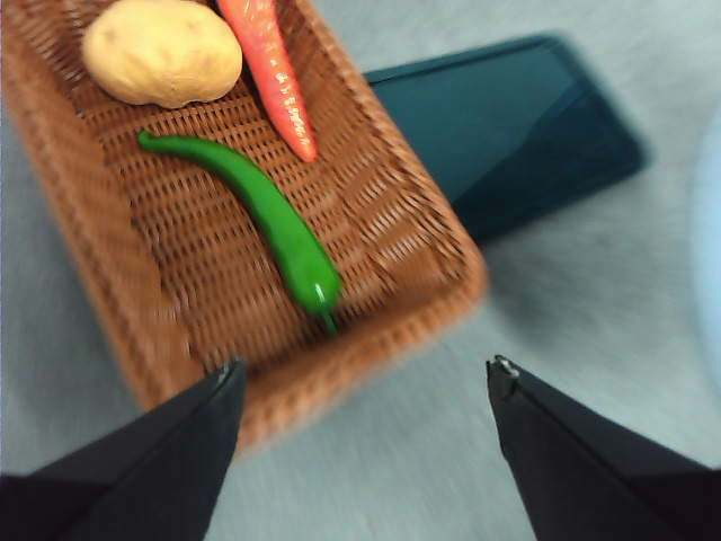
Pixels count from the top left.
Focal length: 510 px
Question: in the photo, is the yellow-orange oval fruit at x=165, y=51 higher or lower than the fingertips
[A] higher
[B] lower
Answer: A

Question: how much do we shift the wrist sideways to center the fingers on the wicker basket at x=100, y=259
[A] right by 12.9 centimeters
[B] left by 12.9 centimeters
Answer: B

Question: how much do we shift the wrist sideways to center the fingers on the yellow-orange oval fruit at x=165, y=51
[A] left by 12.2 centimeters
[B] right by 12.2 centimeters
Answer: A

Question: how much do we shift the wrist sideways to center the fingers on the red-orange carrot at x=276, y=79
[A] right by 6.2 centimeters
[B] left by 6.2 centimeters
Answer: B

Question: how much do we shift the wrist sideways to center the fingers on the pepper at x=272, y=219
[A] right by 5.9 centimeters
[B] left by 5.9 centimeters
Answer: B

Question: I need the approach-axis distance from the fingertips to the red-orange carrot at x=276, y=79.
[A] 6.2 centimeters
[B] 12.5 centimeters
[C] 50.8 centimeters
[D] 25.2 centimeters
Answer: D

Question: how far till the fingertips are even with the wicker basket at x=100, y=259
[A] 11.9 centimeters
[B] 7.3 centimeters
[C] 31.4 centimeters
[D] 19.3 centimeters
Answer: A

